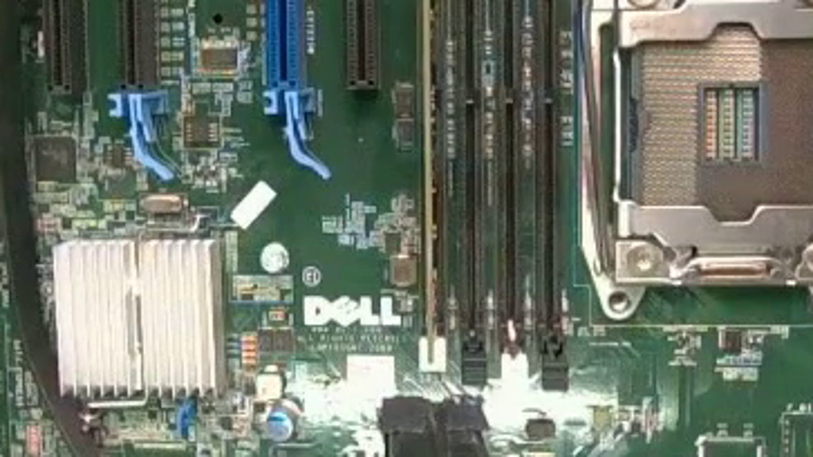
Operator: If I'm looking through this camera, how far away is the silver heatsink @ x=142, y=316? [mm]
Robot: 235 mm.
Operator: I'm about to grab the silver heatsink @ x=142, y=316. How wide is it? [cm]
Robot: I'd say 4.6 cm.
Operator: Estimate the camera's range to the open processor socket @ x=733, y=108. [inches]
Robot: It's about 9.0 in away.
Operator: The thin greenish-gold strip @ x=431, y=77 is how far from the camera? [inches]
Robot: Looks like 9.2 in.
